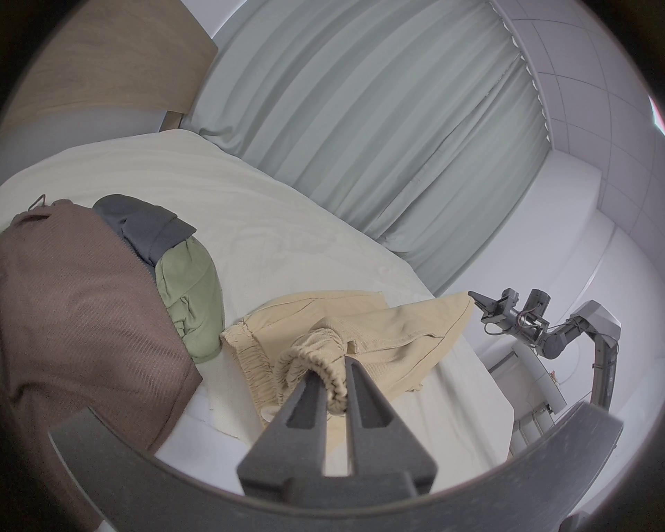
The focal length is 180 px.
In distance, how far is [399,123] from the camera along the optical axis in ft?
2.90

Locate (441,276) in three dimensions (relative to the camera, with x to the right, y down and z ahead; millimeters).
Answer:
(1255, 115, 1891)

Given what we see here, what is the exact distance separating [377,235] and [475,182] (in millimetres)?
1037

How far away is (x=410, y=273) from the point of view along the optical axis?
1.34 metres

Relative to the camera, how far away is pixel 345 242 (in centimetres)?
79.5

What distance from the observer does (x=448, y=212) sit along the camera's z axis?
136.6 cm

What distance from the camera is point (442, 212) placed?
136.8 centimetres

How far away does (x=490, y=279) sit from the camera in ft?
5.33

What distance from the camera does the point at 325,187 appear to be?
108.5cm

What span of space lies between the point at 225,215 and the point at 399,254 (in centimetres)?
146.3

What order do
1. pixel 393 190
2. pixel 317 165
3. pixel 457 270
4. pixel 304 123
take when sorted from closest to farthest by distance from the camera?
pixel 304 123, pixel 317 165, pixel 393 190, pixel 457 270

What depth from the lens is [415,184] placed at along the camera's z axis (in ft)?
3.77

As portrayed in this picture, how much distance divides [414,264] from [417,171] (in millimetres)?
906

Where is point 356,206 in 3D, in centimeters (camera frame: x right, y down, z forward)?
(16.8, -42.4, 123.8)

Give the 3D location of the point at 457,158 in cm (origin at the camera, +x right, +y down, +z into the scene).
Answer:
(95.0, -82.4, 106.4)

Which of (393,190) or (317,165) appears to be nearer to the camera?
(317,165)

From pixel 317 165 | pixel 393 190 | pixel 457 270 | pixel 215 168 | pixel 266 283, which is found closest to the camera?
pixel 266 283

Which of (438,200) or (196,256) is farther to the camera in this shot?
(438,200)

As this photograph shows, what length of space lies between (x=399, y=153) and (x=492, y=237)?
1.63 m

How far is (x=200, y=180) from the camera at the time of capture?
38.0 cm

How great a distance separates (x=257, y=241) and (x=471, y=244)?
2171mm

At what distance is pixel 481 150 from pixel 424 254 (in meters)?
1.08

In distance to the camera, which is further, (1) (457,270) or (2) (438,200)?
(1) (457,270)
